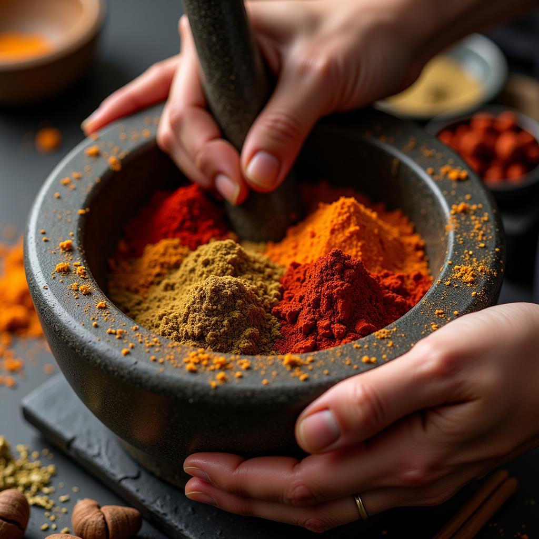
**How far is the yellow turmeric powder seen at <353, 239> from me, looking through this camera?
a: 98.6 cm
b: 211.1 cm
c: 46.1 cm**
c

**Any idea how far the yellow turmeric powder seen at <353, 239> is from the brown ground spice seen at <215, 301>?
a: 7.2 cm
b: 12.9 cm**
a

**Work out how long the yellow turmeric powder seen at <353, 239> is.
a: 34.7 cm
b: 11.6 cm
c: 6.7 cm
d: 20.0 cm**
c

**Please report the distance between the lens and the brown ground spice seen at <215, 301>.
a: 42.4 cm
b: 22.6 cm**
a

